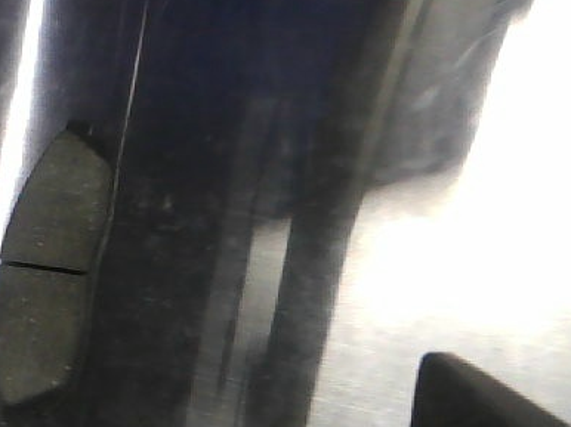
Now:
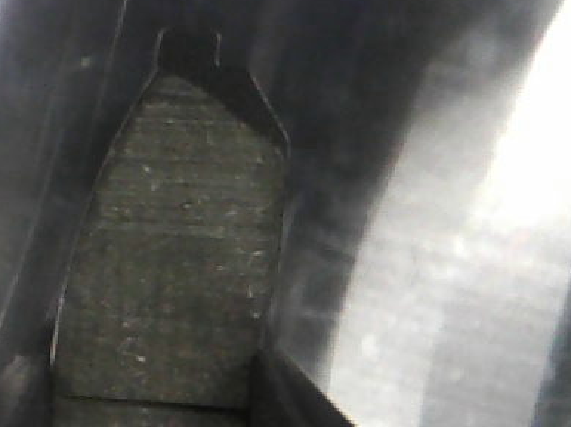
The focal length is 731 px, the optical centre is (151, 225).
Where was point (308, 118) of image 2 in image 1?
[117, 137]
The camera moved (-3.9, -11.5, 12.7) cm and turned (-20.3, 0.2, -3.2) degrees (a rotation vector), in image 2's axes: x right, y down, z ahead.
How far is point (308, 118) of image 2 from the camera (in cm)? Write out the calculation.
Same point in image 1: (117, 137)
Lens distortion: small
With the camera's turn undone = (117, 137) rotated by (20.3, -0.2, 3.2) degrees = (124, -152)
Shift in y = -152 - 118 = -270 px
Pixels from centre = -152 - 225 = -377 px
Depth = (focal length · move down - pixels from centre · move ahead) / shift = (731 · (-11.5) - (-377) · 12.7) / (-270) = (-8406.5 - (-4787.9)) / (-270) = -3618.6 / (-270) = 13.4 cm
